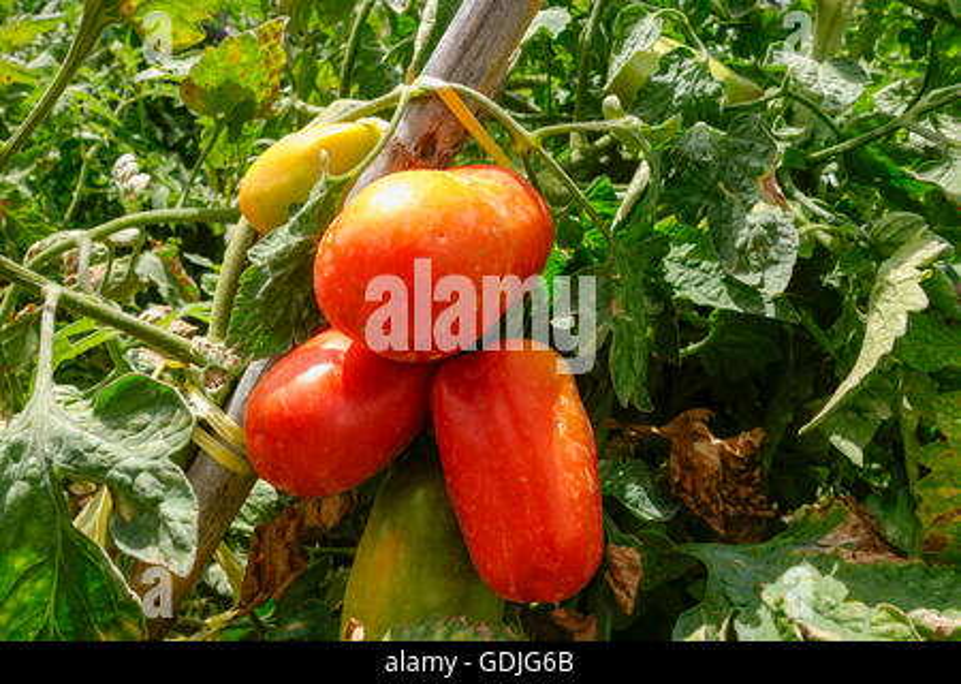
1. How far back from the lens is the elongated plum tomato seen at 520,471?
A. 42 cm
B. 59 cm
A
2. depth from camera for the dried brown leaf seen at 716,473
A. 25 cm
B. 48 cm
B
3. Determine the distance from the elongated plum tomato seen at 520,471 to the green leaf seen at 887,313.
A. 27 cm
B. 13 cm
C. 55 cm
B
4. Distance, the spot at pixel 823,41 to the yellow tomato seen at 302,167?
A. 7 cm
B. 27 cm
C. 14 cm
B
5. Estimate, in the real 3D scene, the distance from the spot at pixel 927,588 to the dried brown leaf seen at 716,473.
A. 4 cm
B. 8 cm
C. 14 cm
B
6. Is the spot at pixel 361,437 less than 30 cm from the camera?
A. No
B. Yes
A
